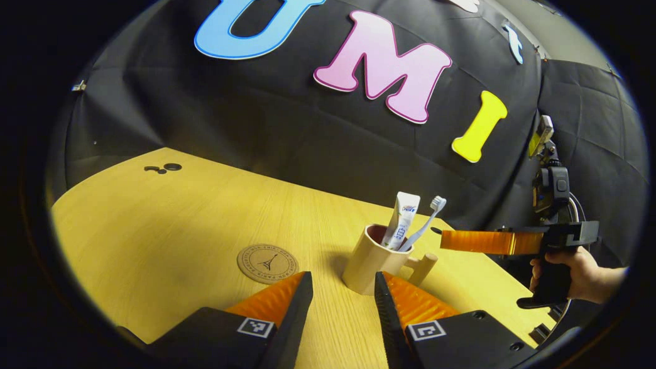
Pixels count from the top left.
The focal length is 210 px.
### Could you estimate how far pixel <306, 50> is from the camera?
40.3 cm.

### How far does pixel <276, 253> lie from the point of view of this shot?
29.1 cm.

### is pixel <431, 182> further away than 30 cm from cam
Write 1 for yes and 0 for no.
1

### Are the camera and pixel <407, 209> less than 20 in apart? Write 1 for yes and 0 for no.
1

